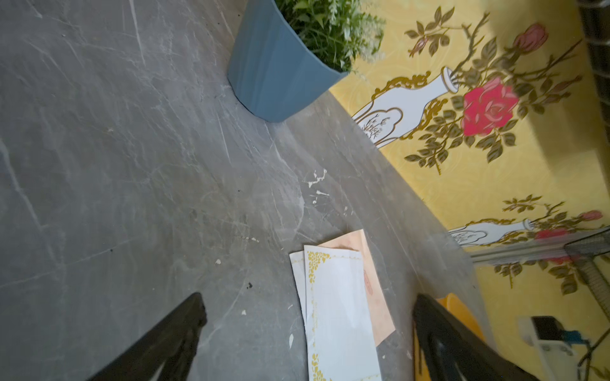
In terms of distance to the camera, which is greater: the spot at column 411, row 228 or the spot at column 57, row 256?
Looks like the spot at column 411, row 228.
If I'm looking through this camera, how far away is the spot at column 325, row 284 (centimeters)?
25.9 centimeters.
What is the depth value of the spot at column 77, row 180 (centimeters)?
Estimated at 15.2 centimeters.
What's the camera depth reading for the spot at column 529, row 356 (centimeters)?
Close to 60.0 centimeters.
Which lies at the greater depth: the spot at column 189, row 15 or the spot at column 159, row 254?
The spot at column 189, row 15 is farther.
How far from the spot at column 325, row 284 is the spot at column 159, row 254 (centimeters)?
Close to 17.8 centimeters.
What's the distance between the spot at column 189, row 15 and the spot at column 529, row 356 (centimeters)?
roughly 107.7 centimeters
